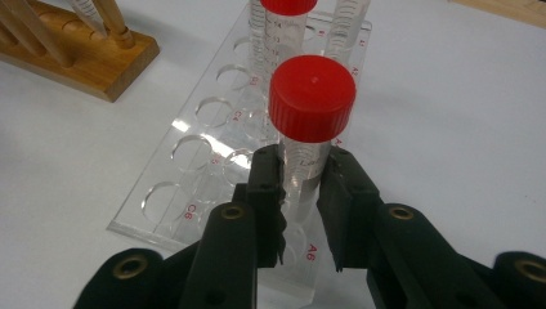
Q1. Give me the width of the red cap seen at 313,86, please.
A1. 0.6 inches

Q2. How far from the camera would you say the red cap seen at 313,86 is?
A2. 2.1 inches

